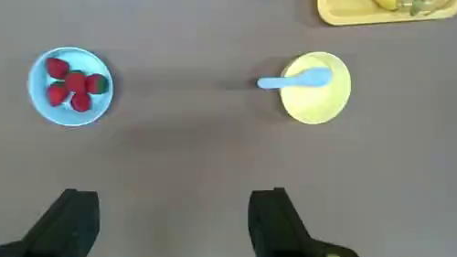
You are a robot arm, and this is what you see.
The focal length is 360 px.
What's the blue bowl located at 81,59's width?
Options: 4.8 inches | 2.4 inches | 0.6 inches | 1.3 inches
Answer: 4.8 inches
